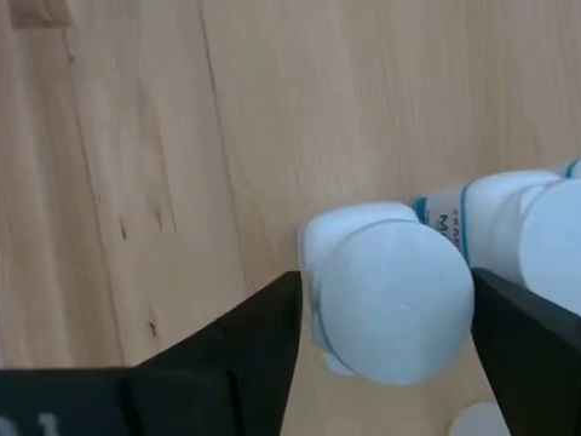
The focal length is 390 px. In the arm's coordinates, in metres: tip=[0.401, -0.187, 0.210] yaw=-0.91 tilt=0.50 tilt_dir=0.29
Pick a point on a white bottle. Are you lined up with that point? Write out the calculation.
White bottle: at (386, 297)
Going straight down, the gripper lands at: (384, 287)
Offset right in the image ~ -0.005 m
Offset up in the image ~ -0.001 m
Image right, in the arm's axes = (cos(yaw), sin(yaw)) = (cos(-0.91), sin(-0.91)) = (0.614, -0.790)
Image up, in the arm's axes = (-sin(yaw), cos(yaw)) = (0.790, 0.614)
Move = offset right * image right + offset up * image up = -0.005 * (0.614, -0.790) + (-0.001) * (0.790, 0.614) = (-0.004, 0.003) m
Target = tip + move = (0.401, -0.187) + (-0.004, 0.003) = (0.397, -0.184) m
Length of the move = sqrt((-0.004)**2 + 0.003**2) = 0.005 m
Lined up (within 0.02 m)? 0.005 < 0.02, so yes
